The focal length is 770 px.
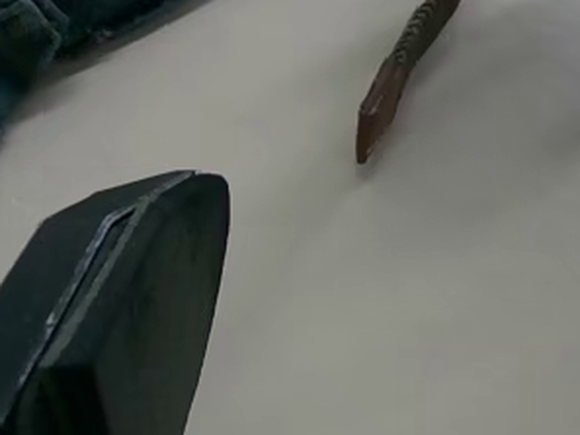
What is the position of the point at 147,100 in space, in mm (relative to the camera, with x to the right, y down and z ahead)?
(-52, -43, 296)

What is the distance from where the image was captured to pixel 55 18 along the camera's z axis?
29.2 centimetres

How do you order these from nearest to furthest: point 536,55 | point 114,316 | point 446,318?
point 114,316 < point 446,318 < point 536,55

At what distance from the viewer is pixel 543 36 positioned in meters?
0.328

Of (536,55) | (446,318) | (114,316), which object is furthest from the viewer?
(536,55)

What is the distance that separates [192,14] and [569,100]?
0.161 meters

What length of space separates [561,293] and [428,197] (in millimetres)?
56

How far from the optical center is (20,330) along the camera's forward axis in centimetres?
6.5

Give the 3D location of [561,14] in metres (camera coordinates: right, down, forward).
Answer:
(0.124, -0.094, 0.340)

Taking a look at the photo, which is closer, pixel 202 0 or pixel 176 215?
pixel 176 215

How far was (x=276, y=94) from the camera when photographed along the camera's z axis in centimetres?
29.9

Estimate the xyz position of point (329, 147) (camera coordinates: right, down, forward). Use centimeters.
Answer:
(1.4, -2.5, 28.0)

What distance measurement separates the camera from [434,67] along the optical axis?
1.017ft

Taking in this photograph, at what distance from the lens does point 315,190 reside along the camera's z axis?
267 mm

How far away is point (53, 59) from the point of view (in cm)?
30.7

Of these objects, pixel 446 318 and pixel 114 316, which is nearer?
pixel 114 316

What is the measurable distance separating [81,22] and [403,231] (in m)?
0.146

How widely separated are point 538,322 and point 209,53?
0.167 meters

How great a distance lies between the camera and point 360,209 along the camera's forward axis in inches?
10.31

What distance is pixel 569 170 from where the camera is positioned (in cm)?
27.7

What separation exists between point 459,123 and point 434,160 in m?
0.023

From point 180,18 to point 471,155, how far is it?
13.6 cm

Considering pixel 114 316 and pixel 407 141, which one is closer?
pixel 114 316
